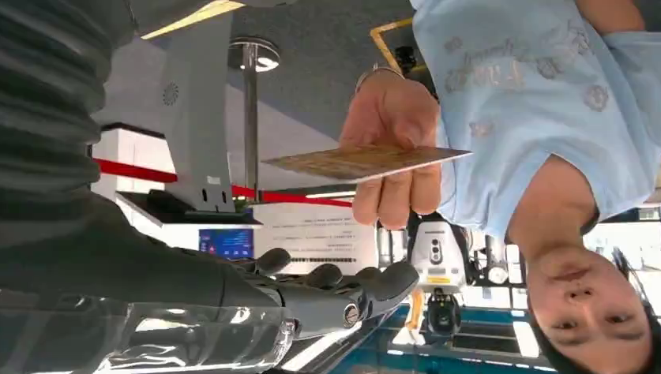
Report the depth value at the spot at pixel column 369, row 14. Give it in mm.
1791
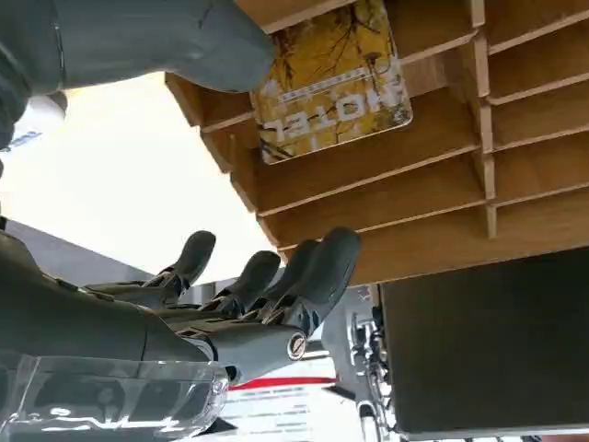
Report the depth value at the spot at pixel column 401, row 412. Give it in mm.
182
